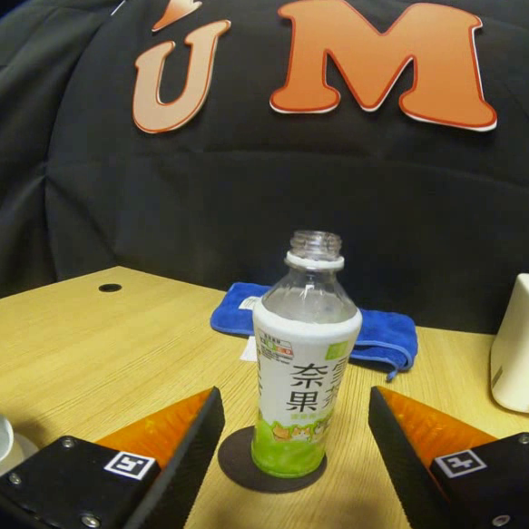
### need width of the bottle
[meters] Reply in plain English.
About 0.046 meters across.

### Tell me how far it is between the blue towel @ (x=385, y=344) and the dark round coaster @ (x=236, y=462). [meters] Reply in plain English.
Close to 0.250 meters.

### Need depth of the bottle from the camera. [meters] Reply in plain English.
Looks like 0.132 meters.

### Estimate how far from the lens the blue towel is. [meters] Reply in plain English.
Around 0.358 meters.

